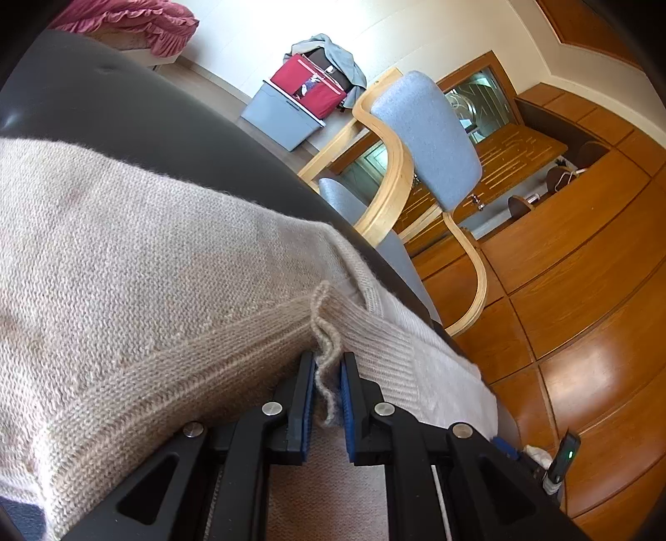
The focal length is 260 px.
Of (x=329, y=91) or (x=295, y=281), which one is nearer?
(x=295, y=281)

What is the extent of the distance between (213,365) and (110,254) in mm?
61

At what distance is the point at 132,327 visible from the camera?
7.1 centimetres

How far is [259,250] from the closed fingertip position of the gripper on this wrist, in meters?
0.07

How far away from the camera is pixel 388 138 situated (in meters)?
0.39

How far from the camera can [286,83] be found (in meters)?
1.39

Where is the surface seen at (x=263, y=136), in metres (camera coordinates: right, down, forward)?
(-0.468, -1.179, 1.682)

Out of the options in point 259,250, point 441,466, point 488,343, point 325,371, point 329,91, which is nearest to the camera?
point 441,466

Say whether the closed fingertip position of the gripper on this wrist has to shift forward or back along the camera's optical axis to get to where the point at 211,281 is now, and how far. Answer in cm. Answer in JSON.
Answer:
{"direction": "back", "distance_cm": 2.3}

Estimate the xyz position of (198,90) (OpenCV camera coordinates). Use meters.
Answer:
(-0.951, -1.507, 1.315)

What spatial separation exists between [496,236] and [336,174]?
1713mm

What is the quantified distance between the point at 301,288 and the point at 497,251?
60.12 inches

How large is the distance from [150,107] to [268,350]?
0.21 metres

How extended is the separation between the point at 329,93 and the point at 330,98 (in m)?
0.04

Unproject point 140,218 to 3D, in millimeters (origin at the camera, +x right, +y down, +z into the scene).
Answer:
(-83, -32, 91)

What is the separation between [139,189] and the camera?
0.10m

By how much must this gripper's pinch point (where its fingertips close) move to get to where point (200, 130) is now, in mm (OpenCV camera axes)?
(-106, -171, 39)

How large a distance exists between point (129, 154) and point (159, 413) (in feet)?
0.47

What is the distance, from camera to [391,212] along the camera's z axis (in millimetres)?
347

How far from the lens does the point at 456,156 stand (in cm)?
66.5

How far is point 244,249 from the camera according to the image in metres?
0.13

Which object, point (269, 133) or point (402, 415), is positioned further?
point (269, 133)

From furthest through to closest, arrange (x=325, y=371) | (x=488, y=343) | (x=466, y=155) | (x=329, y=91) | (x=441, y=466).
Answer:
(x=329, y=91) → (x=488, y=343) → (x=466, y=155) → (x=325, y=371) → (x=441, y=466)

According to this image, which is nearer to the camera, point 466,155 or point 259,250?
point 259,250

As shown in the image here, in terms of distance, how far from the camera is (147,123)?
124mm

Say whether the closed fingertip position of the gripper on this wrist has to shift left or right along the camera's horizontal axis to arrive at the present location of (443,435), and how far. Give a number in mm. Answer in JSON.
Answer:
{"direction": "right", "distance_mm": 39}

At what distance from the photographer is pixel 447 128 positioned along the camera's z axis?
588 millimetres
